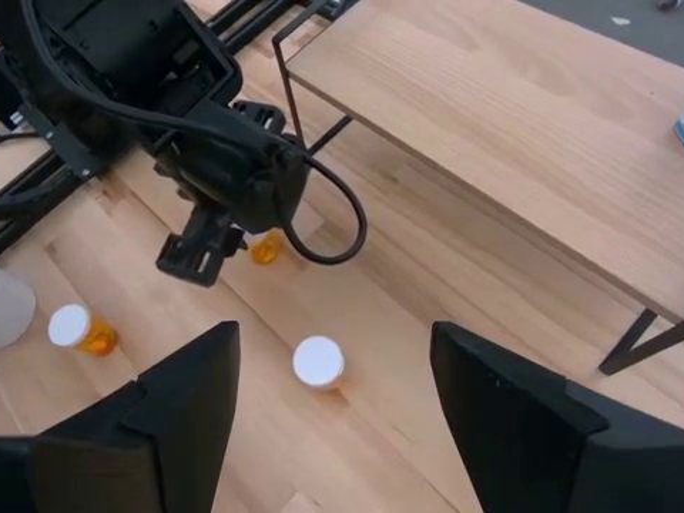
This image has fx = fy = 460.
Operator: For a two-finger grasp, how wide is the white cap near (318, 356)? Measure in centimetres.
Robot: 4.5 centimetres
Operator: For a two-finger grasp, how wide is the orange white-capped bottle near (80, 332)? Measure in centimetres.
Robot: 4.3 centimetres
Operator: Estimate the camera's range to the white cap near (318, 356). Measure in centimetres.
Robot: Close to 41.7 centimetres.
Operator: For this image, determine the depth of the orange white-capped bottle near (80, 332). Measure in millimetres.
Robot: The camera is 471 millimetres from the orange white-capped bottle near (80, 332).
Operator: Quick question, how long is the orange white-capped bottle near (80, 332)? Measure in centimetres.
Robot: 7.4 centimetres end to end.
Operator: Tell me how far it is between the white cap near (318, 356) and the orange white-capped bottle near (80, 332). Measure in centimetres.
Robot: approx 24.7 centimetres
